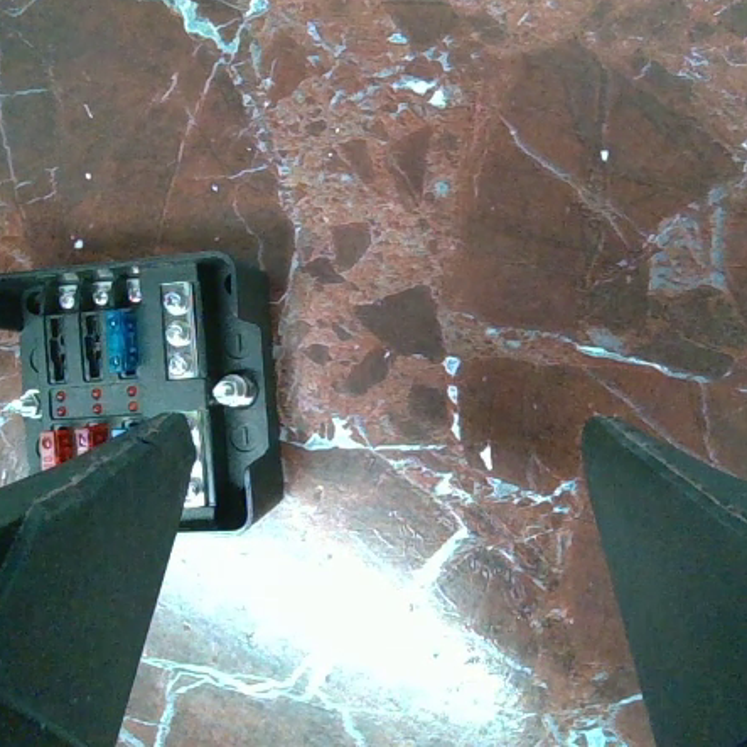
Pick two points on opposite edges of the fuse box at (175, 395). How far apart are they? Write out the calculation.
Real span ≈ 8.2 cm
Edge pixels: (25, 408), (274, 387)
Span in the image = √((274 − 25)² + (408 − 387)²) = 250 px
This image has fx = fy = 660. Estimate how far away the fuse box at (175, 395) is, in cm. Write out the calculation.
Depth = focal length × real span ÷ span in the image = 660 × 8.2 ÷ 250 = 21.6 cm
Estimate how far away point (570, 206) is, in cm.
21.3
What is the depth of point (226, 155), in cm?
23.0
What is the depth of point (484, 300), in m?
0.217
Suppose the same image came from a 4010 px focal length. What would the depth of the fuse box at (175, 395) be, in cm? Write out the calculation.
Depth = focal length × real span ÷ span in the image = 4010 × 8.2 ÷ 250 = 131.5 cm
